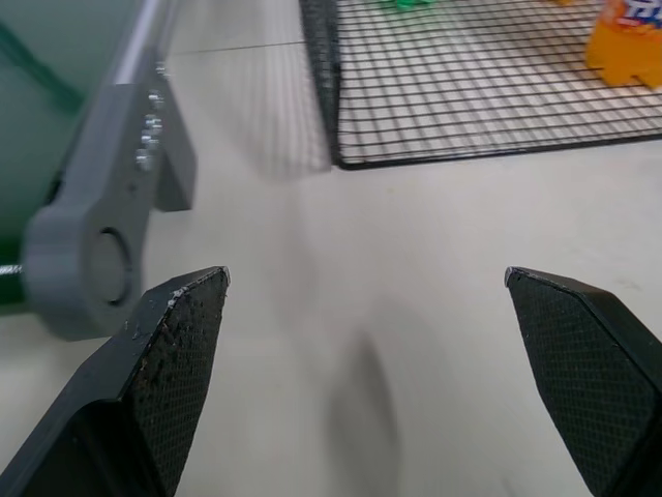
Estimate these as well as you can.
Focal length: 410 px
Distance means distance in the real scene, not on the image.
the spot at x=317, y=359 → the spot at x=292, y=355 length	9 mm
range delta the spot at x=518, y=27 minus the spot at x=292, y=355	177 mm
depth order the spot at x=273, y=183 vs the spot at x=56, y=221 - farther	The spot at x=273, y=183
which nearer the spot at x=99, y=329 vs the spot at x=317, y=359	The spot at x=99, y=329
the spot at x=566, y=155 camera range	226 mm
3D distance between the spot at x=56, y=221 and the spot at x=566, y=155	240 mm
